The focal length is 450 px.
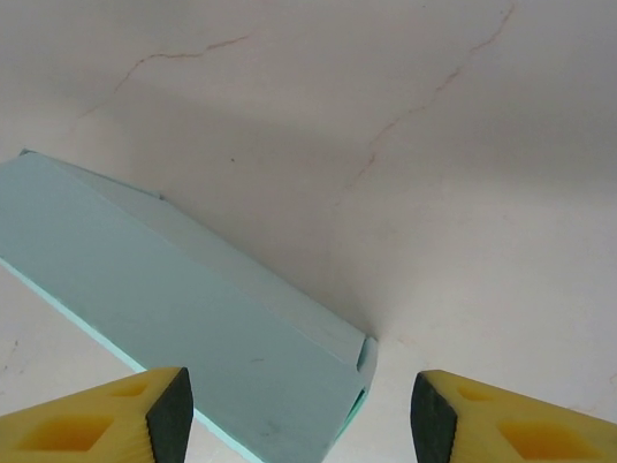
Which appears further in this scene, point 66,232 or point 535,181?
point 535,181

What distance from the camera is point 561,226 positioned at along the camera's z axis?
0.754 ft

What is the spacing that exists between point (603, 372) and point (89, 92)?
0.329 metres

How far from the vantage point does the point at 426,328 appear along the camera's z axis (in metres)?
0.235

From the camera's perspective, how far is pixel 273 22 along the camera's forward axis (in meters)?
0.267

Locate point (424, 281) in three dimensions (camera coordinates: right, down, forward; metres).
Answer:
(0.060, 0.026, 0.238)

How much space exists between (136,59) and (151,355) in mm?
221

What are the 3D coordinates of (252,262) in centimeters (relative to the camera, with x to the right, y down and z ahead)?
(-3.1, 1.7, 25.3)

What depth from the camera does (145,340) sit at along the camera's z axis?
0.127m

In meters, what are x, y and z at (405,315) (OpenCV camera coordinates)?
(0.051, 0.044, 0.238)

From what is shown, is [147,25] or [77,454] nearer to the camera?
[77,454]

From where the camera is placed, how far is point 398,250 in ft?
0.793

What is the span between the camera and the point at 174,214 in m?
0.254

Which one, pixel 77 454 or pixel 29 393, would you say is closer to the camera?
pixel 77 454

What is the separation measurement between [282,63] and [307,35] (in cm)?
2.2

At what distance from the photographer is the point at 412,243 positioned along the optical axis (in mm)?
241

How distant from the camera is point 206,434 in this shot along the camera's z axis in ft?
0.819

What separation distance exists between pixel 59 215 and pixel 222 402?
0.086m

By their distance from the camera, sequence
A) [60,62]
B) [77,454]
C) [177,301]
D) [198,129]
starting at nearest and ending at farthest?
[77,454], [177,301], [198,129], [60,62]

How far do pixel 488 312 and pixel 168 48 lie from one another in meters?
0.240

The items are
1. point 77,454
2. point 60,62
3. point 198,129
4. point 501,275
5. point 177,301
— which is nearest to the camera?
point 77,454

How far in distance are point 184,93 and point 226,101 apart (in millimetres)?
28

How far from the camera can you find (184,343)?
130 mm
